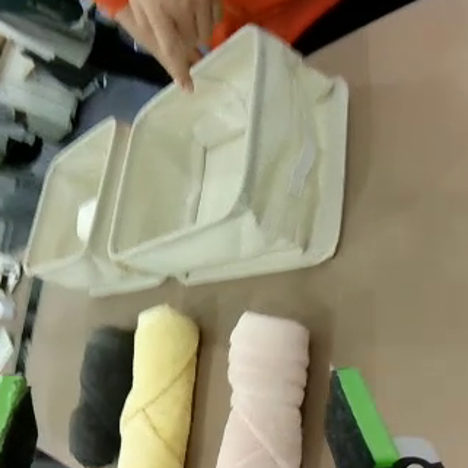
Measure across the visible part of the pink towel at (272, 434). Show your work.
Actual span ≈ 6.9 cm
Opposite edges: (225, 427), (300, 438)
Span in pixels = sqrt((300 - 225)^2 + (438 - 427)^2) = 76 px
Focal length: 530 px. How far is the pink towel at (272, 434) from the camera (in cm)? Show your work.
Distance = focal length * actual span / span in pixels = 530 * 6.9 / 76 = 48.1 cm
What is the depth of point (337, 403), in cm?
12.6
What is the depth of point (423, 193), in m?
0.436
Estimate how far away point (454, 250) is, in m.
0.398
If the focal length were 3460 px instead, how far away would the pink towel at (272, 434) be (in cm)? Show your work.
Distance = focal length * actual span / span in pixels = 3460 * 6.9 / 76 = 314.1 cm
